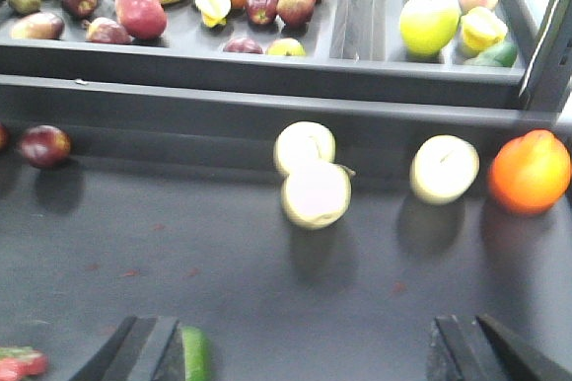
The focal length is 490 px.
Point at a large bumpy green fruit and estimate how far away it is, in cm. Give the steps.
Location: (429, 22)
Edges: (399, 28), (457, 28)
Size in pixels = 457 - 399 = 58 px
Real size ≈ 10.4 cm
Distance = focal length * real size / size in pixels = 490 * 10.4 / 58 = 87.9 cm
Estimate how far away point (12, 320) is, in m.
0.533
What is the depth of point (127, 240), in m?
0.619
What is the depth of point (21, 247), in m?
0.609
